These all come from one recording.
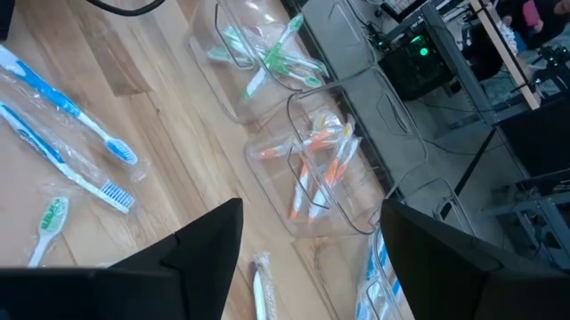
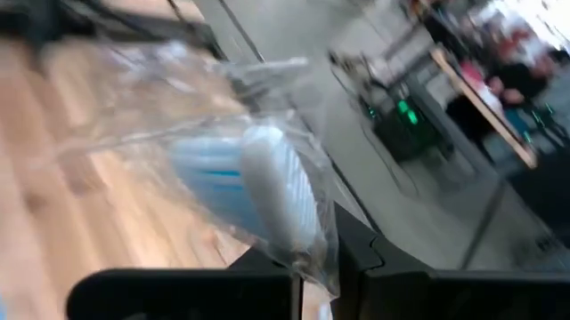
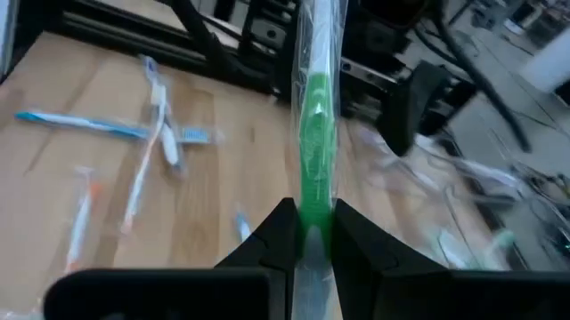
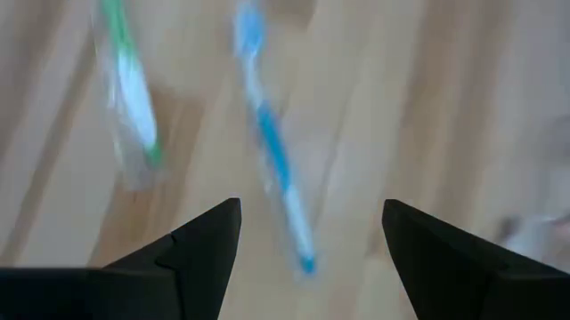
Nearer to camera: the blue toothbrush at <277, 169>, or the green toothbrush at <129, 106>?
the green toothbrush
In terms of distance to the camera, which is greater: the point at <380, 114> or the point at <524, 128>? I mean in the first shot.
the point at <524, 128>
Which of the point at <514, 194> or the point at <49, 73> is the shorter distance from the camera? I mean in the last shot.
the point at <49, 73>
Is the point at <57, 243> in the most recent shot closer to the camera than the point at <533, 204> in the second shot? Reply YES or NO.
YES
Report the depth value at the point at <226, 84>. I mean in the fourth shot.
0.194 meters
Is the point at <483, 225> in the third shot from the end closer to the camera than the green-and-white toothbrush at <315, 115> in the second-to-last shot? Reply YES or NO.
NO
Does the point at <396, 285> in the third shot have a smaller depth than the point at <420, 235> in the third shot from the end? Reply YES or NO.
YES
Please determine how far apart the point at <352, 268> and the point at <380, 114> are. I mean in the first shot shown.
0.260 meters
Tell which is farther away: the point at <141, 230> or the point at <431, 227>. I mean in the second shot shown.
the point at <431, 227>
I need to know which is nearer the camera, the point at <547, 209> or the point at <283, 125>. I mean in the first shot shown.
the point at <283, 125>
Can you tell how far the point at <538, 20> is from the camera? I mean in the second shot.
2.780 meters
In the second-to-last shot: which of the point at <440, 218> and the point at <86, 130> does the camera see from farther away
the point at <440, 218>
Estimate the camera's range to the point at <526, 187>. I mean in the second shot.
3.479 meters
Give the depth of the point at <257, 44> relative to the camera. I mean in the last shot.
0.200 meters
